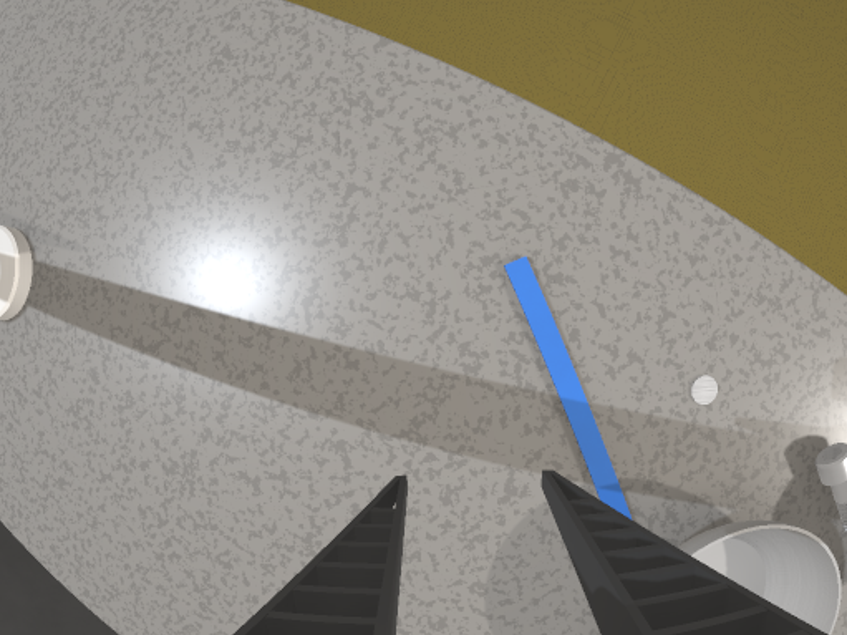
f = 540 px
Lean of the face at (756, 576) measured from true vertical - 89°
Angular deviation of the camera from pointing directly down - 7°
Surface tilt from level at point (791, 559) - 58°
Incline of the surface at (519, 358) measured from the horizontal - 0°
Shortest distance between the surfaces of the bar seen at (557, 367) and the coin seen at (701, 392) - 7 centimeters
